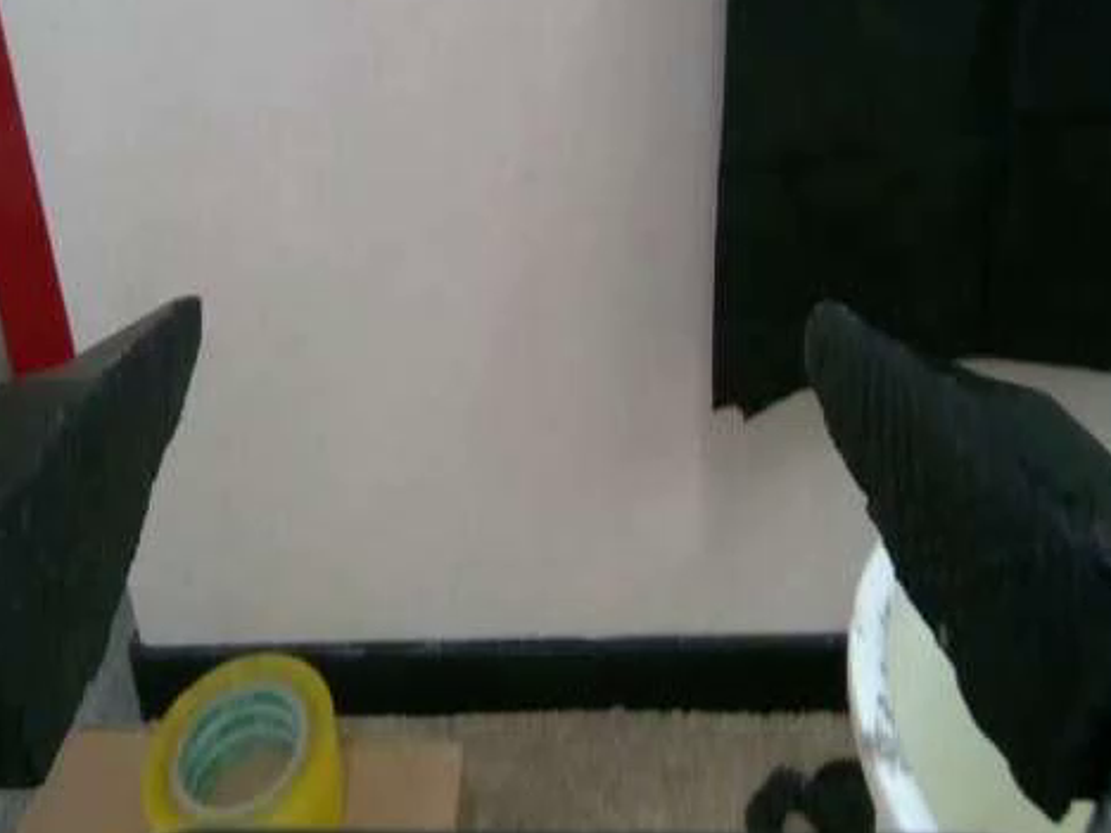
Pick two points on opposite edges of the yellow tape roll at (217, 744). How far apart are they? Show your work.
Real size: about 12.7 cm
Edge pixels: (151, 747), (338, 739)
Size in the image = sqrt((338 - 151)^2 + (747 - 739)^2) = 187 px
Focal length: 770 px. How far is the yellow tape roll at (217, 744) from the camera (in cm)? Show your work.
Depth = focal length * real size / size in the image = 770 * 12.7 / 187 = 52.3 cm
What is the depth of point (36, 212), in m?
0.70
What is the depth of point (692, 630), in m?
0.56
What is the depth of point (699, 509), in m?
0.53
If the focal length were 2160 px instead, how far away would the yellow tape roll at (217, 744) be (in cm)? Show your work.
Depth = focal length * real size / size in the image = 2160 * 12.7 / 187 = 146.7 cm
